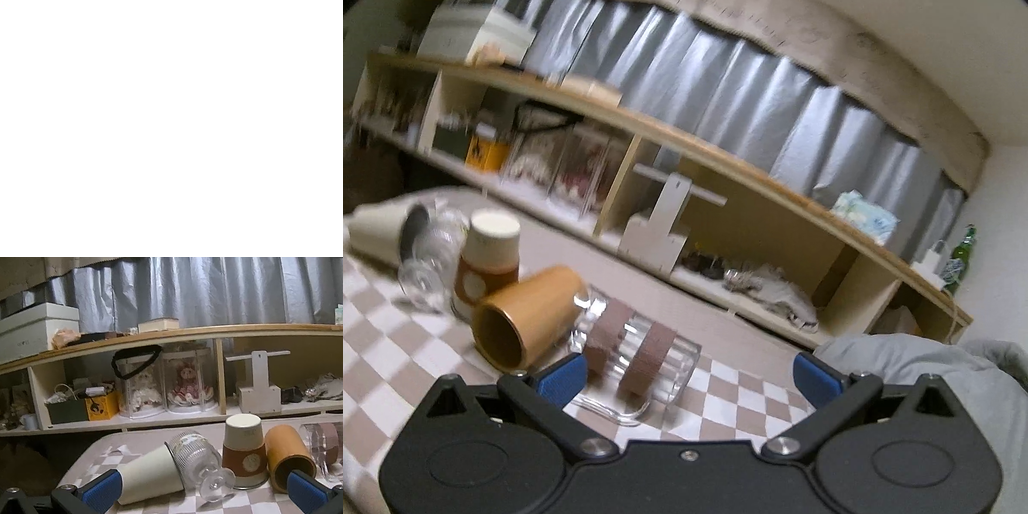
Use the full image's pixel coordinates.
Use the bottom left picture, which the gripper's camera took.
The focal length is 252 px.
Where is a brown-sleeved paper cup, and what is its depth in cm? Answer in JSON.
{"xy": [244, 449], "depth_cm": 37.2}
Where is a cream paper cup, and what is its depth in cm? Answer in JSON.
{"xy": [148, 479], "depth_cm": 35.2}
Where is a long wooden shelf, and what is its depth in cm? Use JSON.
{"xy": [236, 370], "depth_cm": 92.7}
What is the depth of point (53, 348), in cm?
75.5
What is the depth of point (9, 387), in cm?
100.7
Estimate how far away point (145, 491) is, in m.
0.353
